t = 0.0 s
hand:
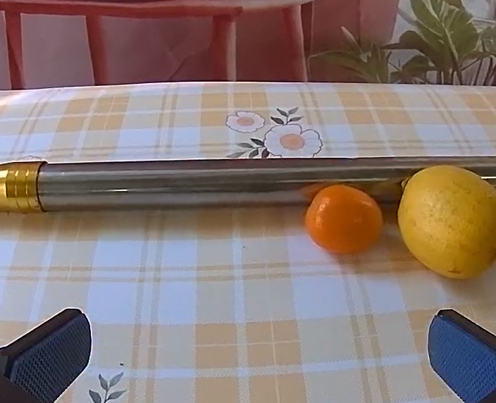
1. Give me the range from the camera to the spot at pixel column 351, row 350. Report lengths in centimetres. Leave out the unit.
23.9
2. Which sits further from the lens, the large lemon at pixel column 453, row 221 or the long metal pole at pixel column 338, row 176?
long metal pole
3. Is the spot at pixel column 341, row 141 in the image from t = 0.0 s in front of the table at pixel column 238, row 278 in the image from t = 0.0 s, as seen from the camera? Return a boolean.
false
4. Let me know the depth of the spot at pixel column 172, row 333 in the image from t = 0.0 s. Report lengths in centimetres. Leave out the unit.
24.6
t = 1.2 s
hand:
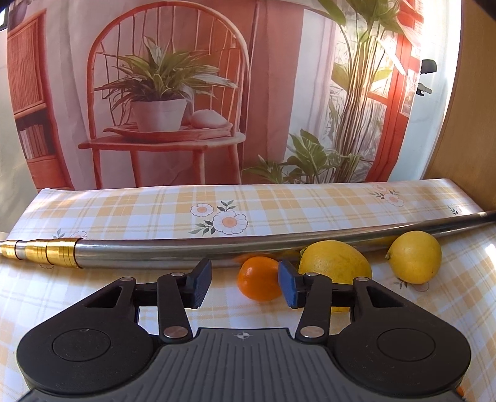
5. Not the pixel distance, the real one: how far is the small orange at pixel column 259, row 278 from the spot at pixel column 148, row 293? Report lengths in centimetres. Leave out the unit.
9.7
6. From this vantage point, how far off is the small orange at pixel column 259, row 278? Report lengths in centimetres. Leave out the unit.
16.9
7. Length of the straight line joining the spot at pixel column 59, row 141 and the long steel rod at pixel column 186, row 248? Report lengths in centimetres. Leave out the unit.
60.5
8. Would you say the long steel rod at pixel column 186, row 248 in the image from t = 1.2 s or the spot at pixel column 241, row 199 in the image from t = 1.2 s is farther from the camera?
spot at pixel column 241, row 199 in the image from t = 1.2 s
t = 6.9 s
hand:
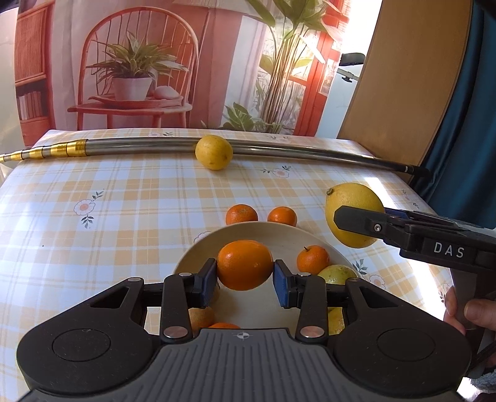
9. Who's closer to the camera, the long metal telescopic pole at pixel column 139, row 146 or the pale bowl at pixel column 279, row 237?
pale bowl
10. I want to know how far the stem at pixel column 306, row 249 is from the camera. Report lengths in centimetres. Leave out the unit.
23.3
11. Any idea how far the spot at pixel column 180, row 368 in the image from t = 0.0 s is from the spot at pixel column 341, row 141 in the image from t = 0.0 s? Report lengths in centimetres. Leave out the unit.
19.3
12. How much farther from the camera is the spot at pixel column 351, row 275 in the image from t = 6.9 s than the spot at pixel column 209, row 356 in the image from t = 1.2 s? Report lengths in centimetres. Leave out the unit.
14.9
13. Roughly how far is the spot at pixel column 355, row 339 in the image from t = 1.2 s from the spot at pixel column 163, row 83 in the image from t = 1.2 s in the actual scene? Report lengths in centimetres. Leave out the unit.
56.4
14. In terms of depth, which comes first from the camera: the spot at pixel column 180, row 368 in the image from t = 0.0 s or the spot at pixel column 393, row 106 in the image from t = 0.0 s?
spot at pixel column 180, row 368 in the image from t = 0.0 s
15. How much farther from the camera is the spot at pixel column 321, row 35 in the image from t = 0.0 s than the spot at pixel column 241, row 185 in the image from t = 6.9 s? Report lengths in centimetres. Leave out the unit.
33.2
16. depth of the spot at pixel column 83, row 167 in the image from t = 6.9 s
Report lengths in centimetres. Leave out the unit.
31.3
